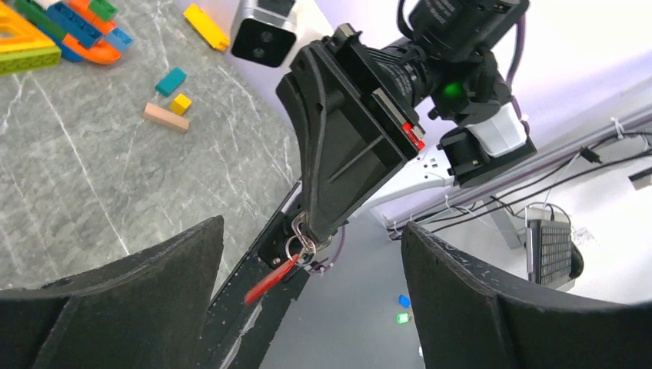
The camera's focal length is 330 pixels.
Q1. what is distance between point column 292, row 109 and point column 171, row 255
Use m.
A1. 0.157

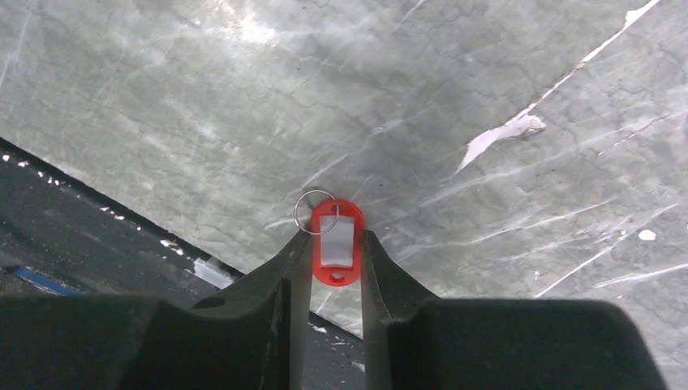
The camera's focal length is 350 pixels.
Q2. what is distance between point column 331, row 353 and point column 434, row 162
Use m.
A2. 0.127

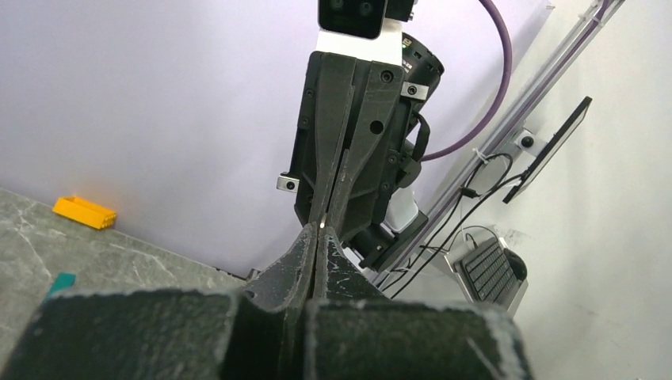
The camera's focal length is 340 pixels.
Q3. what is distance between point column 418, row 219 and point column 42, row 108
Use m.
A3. 0.762

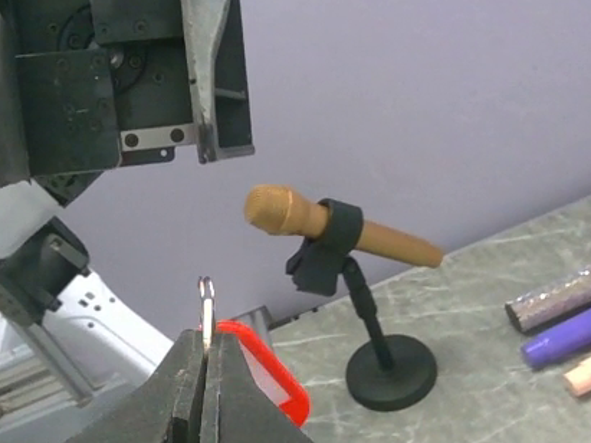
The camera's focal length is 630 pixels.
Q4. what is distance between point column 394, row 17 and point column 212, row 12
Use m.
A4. 0.573

